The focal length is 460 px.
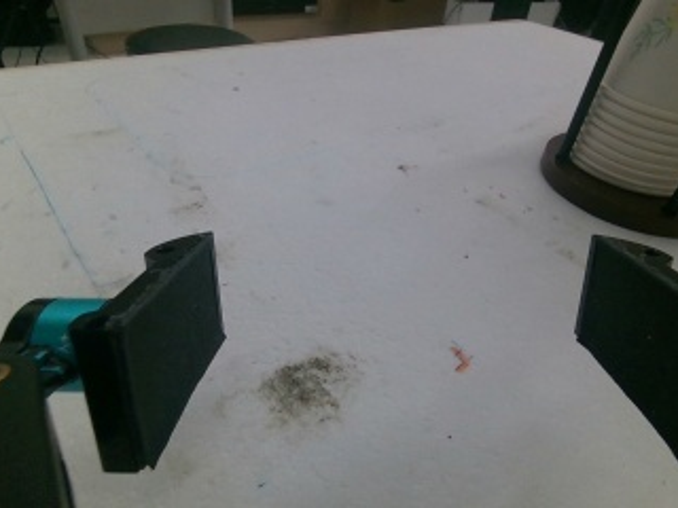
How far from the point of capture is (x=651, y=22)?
21.2 cm

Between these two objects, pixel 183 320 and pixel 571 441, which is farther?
pixel 571 441

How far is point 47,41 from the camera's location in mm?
1999

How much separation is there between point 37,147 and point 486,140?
271mm

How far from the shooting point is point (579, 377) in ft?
0.516

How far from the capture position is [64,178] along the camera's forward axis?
0.762ft

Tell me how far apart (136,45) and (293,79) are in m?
0.941

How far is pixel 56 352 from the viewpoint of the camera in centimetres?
6.5

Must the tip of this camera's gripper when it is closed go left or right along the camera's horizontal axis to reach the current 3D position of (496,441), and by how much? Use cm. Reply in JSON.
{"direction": "right", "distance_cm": 3.3}

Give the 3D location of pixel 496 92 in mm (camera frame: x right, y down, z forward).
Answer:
(140, -144, 401)

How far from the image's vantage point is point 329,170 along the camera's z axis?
0.260 m

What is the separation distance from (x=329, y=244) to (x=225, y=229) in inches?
1.86

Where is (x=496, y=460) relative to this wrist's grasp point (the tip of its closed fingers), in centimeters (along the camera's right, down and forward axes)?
(3.2, 5.3, 1.9)

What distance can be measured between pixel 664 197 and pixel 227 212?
0.228 metres

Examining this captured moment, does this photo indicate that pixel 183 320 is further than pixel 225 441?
No

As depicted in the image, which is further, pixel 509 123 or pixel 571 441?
pixel 509 123

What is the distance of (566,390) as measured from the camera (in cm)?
15.3

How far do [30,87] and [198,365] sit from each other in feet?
1.071

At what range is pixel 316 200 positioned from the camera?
234mm

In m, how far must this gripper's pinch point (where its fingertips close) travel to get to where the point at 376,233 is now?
0.104

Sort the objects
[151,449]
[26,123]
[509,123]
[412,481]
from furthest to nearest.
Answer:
[509,123] → [26,123] → [412,481] → [151,449]

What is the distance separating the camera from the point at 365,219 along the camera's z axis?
0.735ft

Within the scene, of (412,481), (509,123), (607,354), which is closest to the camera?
(607,354)

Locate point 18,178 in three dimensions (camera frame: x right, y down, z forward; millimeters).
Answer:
(-156, -37, 229)

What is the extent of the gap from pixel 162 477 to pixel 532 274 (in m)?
0.162

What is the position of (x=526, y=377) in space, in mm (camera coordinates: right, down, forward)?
(65, 43, 156)

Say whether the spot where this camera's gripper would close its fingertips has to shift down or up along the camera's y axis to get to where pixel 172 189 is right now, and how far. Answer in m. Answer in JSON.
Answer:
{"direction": "up", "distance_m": 0.040}
